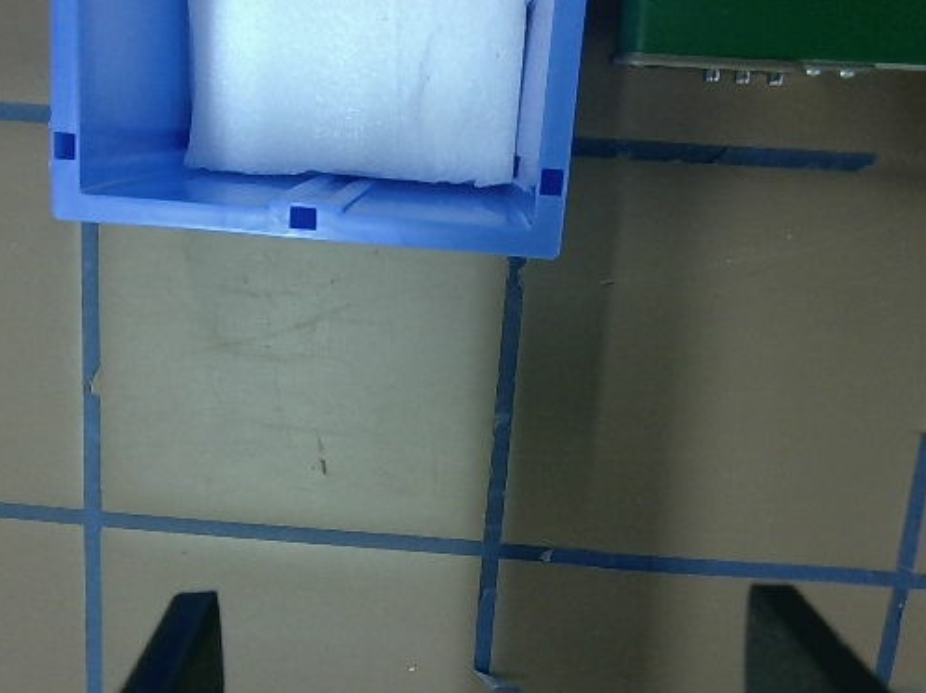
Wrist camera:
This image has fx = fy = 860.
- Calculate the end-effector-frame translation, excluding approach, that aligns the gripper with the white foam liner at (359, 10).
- Aligning the claw with the white foam liner at (359, 10) in the gripper's frame takes 3.9 centimeters left and 16.9 centimeters up.
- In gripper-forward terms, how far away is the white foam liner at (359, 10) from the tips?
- Looking down the gripper's axis, the fingertips are behind the white foam liner at (359, 10) by 28.1 centimeters.
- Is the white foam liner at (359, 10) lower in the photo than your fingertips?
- No.
